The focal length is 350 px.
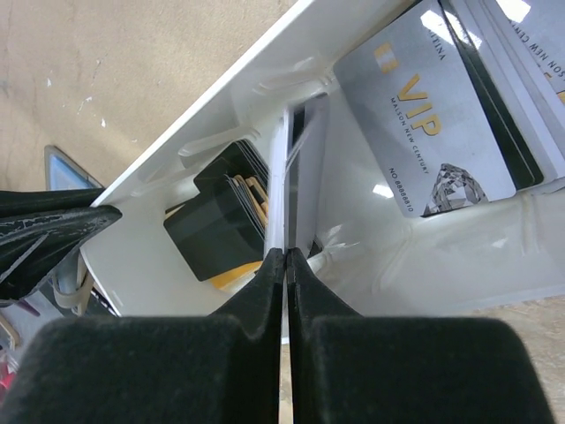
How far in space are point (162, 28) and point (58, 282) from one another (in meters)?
0.215

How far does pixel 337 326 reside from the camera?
0.034m

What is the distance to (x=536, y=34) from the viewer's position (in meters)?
0.132

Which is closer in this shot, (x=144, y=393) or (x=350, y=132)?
(x=144, y=393)

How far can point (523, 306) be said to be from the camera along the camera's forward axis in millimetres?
175

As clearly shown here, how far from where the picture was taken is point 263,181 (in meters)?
0.216

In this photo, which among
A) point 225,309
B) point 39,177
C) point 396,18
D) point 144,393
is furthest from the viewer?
point 39,177

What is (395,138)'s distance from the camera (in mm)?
174

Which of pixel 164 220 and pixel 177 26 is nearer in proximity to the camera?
pixel 177 26

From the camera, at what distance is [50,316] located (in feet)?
1.699

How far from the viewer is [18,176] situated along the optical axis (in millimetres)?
406

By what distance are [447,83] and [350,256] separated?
10.8 cm

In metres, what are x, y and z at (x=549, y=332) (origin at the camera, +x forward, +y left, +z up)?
(0.173, -0.132, -0.059)

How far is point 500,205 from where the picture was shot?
0.163 m

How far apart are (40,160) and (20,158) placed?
0.043 metres

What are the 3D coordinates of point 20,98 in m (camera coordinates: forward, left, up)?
(0.337, 0.263, 0.116)

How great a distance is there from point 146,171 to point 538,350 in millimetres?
223

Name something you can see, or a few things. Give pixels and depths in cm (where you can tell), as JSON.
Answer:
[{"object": "white-grey card", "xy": [309, 159]}, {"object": "grey VIP card", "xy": [433, 115], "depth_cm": 16.1}]
